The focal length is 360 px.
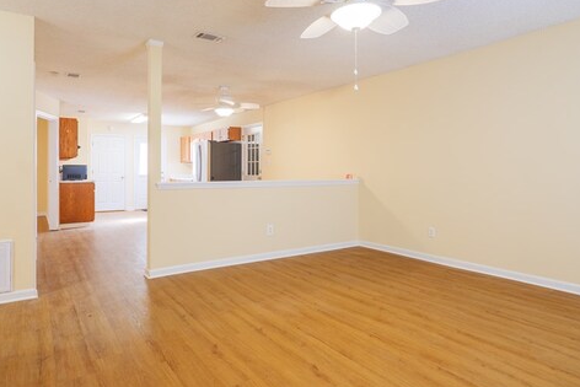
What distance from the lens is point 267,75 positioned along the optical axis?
195 inches

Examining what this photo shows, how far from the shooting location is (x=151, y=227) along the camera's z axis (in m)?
3.62

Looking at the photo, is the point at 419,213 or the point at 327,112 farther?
the point at 327,112

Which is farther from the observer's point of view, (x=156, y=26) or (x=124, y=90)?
(x=124, y=90)

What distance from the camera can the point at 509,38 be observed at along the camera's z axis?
3.61 meters

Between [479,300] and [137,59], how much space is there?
4343mm

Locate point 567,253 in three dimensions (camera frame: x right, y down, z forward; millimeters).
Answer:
(2498, 532, 3427)

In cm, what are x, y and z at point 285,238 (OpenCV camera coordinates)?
(-6, 57, 467)

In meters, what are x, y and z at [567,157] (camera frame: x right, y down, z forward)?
(2.49, -0.33, 3.36)

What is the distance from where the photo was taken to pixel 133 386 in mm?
1850

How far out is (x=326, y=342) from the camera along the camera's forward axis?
239 centimetres

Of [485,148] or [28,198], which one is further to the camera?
[485,148]

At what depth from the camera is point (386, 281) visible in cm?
367

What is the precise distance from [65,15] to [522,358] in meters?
4.14

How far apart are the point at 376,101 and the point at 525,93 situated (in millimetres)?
1838

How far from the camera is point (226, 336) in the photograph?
95.9 inches

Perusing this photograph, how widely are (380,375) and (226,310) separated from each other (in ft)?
4.26

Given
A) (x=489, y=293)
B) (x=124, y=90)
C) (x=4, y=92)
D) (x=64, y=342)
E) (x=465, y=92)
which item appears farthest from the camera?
(x=124, y=90)

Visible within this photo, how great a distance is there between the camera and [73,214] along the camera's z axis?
662 cm

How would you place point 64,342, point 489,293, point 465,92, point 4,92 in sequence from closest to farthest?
point 64,342, point 4,92, point 489,293, point 465,92

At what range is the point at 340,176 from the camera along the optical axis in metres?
5.66

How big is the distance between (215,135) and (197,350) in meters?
6.65

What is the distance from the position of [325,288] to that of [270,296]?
1.84 ft
